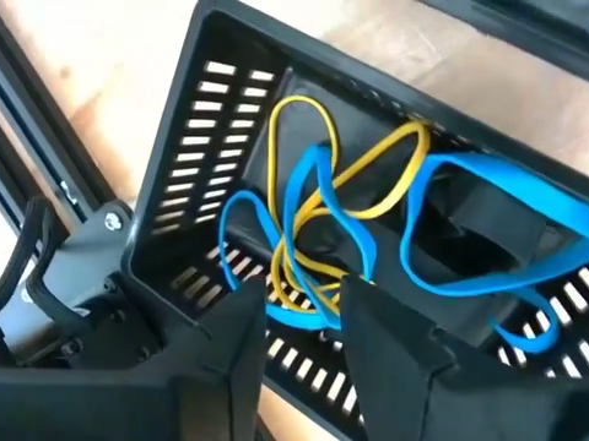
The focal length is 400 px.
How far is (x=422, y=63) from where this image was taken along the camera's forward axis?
0.480 feet

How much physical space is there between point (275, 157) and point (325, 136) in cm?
2.4

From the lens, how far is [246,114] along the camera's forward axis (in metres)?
0.159

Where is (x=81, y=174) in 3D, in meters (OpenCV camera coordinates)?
(-0.118, -0.025, 0.210)

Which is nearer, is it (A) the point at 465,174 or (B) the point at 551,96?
(A) the point at 465,174

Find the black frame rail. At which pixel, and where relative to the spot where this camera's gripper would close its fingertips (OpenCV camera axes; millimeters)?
(36, 118), offset (-142, -76, 94)

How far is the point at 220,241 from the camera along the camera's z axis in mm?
176

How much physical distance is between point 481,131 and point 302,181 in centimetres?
8.2

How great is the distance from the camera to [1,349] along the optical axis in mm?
142

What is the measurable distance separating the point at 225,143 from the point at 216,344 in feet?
0.359

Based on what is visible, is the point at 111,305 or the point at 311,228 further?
the point at 111,305

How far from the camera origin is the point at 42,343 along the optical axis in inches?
6.72

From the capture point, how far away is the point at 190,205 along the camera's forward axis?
0.167m

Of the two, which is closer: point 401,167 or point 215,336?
point 215,336

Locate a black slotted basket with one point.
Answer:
(190,184)

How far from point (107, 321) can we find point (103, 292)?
0.084 ft

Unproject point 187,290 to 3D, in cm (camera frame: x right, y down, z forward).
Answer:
(-4.5, 3.0, 16.3)

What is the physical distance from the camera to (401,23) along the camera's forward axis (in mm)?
145

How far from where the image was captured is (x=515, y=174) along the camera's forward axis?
0.328 feet
